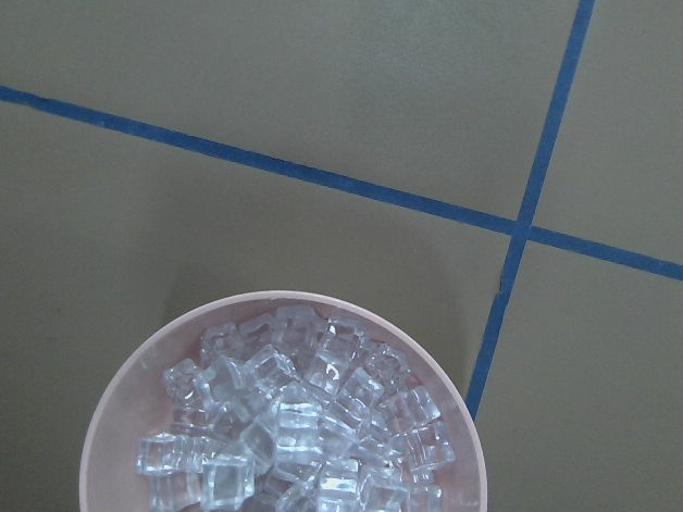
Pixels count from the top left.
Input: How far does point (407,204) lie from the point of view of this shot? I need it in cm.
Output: About 33.6 cm
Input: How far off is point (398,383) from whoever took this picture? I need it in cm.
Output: About 29.2 cm
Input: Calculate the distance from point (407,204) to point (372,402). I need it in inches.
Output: About 5.1 in
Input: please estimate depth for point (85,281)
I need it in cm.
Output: About 34.4 cm
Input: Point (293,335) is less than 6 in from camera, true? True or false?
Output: False
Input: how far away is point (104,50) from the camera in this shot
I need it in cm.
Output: About 33.8 cm
